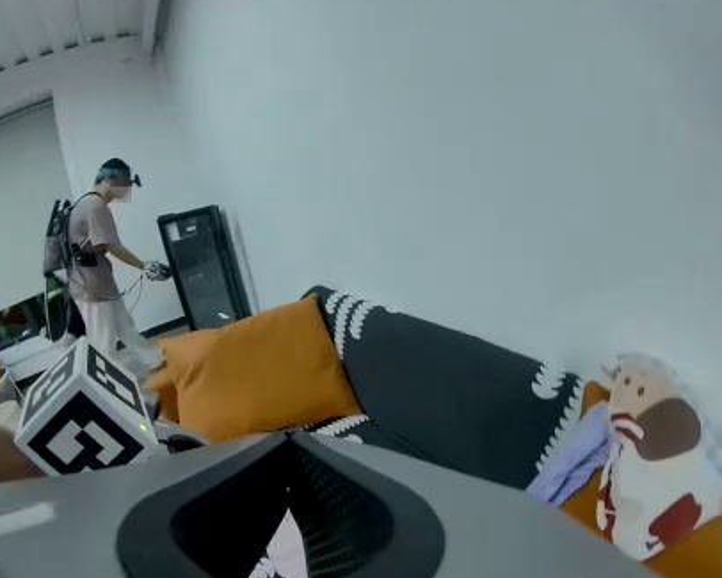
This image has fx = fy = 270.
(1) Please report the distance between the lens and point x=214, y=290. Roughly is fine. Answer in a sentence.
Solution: Seen from the camera, point x=214, y=290 lies at a depth of 147 centimetres.
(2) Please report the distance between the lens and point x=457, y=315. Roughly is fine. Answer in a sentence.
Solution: Seen from the camera, point x=457, y=315 lies at a depth of 58 centimetres.
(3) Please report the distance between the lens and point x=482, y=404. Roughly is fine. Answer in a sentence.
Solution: Seen from the camera, point x=482, y=404 lies at a depth of 48 centimetres.
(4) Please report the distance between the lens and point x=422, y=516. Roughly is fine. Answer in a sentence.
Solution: Seen from the camera, point x=422, y=516 lies at a depth of 5 centimetres.
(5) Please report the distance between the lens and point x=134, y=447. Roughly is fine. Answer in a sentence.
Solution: Seen from the camera, point x=134, y=447 lies at a depth of 10 centimetres.
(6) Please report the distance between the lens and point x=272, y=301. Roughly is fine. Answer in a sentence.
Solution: Seen from the camera, point x=272, y=301 lies at a depth of 135 centimetres.
